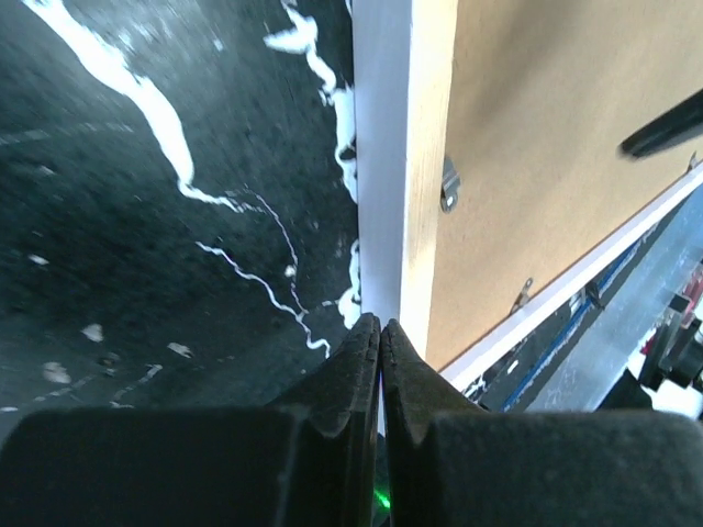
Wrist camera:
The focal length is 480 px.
- depth offset the spot at pixel (236, 221) relative to the spot at pixel (153, 145): 22 millimetres
- the spot at pixel (236, 221) → the spot at pixel (682, 503) length: 110 millimetres
- closer to camera (the spot at pixel (49, 312) vs the spot at pixel (682, 503)): The spot at pixel (682, 503)
- the spot at pixel (169, 379) depth estimate: 134 millimetres
- the spot at pixel (73, 471) distance from lens: 32 millimetres
- dist the spot at pixel (49, 312) to the spot at pixel (119, 215): 25 millimetres
